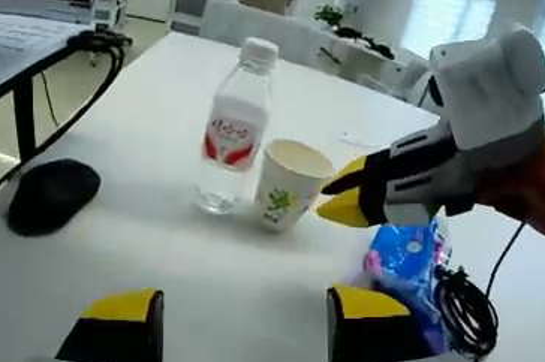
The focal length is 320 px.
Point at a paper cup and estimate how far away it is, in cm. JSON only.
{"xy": [289, 183], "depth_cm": 28.9}
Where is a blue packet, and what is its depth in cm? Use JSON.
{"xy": [405, 253], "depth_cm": 29.3}
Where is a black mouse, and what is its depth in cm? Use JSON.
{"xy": [53, 195], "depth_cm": 23.8}
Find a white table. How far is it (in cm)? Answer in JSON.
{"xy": [207, 290], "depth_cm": 23.7}
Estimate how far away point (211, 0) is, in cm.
111.2
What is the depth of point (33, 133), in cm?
44.5
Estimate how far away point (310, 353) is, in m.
0.21
